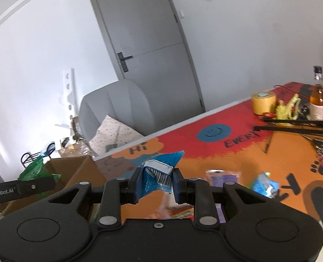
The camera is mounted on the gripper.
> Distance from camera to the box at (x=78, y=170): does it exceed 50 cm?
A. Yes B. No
B
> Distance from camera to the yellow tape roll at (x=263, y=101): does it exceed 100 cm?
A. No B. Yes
A
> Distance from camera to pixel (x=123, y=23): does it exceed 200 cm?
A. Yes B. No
B
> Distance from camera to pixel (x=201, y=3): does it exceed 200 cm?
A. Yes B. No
B
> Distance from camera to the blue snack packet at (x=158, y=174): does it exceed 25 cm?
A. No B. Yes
A
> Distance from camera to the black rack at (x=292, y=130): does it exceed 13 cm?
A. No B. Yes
B
